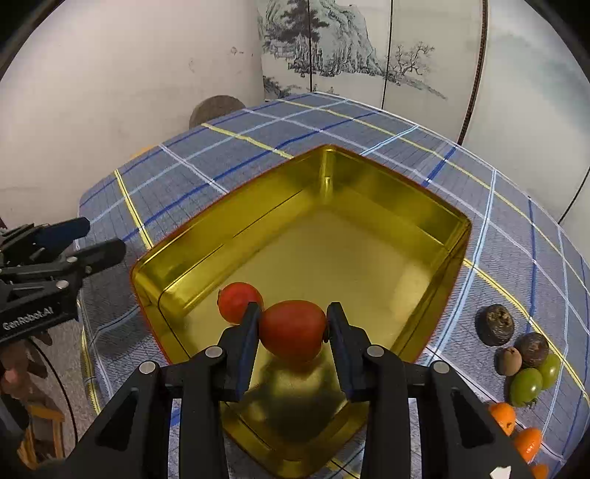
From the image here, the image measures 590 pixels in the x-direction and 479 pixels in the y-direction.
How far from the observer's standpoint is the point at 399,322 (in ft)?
0.512

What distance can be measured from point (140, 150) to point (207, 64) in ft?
2.455

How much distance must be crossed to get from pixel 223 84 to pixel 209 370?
177.1cm

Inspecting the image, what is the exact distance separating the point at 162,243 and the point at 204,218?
39mm

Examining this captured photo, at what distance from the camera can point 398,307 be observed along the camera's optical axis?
0.538 ft

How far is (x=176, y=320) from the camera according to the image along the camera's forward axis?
0.530 feet

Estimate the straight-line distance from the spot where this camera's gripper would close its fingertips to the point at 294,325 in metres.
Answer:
0.032

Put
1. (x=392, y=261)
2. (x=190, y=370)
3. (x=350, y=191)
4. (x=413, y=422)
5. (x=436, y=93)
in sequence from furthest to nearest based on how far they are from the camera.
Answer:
1. (x=436, y=93)
2. (x=350, y=191)
3. (x=392, y=261)
4. (x=413, y=422)
5. (x=190, y=370)

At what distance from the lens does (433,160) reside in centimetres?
30.8

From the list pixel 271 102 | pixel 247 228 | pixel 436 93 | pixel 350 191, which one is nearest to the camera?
pixel 247 228

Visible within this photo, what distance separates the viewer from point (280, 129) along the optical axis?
372mm

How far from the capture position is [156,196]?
0.877ft

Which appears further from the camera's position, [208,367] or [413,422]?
[413,422]

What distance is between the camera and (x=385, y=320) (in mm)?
159

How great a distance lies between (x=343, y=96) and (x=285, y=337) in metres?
1.321

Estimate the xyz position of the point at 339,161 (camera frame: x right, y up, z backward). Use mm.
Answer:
(52, 97, -233)

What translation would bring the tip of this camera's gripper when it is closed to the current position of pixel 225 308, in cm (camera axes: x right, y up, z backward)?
(-4.7, -0.3, -1.5)

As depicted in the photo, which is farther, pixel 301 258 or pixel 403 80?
pixel 403 80

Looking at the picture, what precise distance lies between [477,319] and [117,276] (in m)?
0.360

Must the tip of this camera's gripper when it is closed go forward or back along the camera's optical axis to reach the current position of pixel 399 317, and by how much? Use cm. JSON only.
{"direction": "forward", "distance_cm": 2.9}

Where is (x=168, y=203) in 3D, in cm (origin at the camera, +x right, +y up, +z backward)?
(-15.9, 5.9, -25.4)

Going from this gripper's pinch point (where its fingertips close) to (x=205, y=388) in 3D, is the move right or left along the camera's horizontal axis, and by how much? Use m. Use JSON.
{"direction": "left", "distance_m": 0.028}

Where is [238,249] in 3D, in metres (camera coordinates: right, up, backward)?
(-0.050, 0.001, -0.204)

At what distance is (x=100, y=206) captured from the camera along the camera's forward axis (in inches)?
10.65

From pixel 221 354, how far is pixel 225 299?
7.4 cm

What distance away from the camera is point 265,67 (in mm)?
1241

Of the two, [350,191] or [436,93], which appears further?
[436,93]
